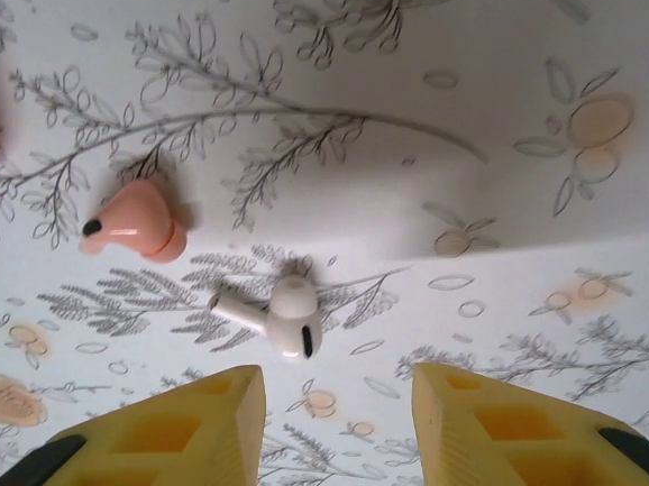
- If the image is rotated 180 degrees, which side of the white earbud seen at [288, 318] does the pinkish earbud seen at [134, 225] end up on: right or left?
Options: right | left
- right
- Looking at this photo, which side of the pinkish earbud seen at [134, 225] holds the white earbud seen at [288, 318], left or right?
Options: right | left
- right
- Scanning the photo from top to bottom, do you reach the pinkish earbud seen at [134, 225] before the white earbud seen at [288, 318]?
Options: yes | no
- yes
